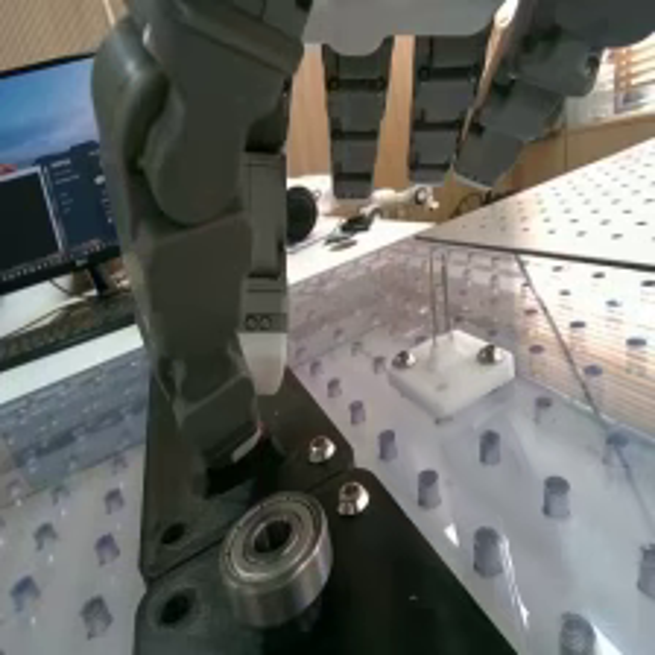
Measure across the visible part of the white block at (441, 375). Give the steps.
Physical size ≈ 3.8 cm
Edge pixels: (408, 395), (494, 345)
Apparent size = √((494 − 408)² + (395 − 345)²) = 99 px
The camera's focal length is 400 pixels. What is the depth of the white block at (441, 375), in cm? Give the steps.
Depth = focal length × physical size ÷ apparent size = 400 × 3.8 ÷ 99 = 15.4 cm
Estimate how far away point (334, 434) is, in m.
0.143
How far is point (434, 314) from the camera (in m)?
0.229
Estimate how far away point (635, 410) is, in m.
0.126
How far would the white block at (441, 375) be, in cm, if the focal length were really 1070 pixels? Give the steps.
Depth = focal length × physical size ÷ apparent size = 1070 × 3.8 ÷ 99 = 41.1 cm
